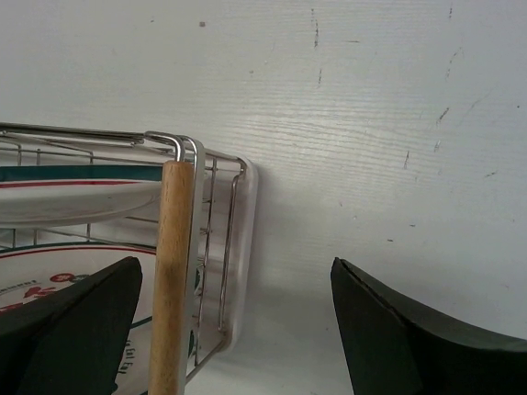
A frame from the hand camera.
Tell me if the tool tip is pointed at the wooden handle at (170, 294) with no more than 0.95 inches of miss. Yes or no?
No
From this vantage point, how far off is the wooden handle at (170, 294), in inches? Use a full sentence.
The wooden handle at (170, 294) lies at roughly 6.8 inches from the camera.
